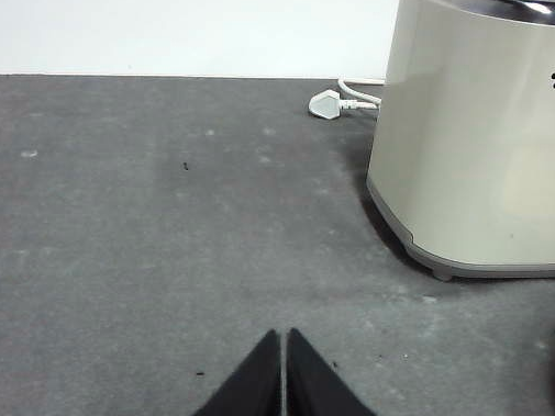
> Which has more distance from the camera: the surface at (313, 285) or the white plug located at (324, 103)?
the white plug located at (324, 103)
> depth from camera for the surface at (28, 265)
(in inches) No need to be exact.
approximately 13 inches
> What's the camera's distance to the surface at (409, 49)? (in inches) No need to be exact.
approximately 13 inches
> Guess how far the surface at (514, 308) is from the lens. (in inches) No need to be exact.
approximately 13 inches
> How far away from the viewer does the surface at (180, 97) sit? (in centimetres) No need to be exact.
approximately 65 centimetres
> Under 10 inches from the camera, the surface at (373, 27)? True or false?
false
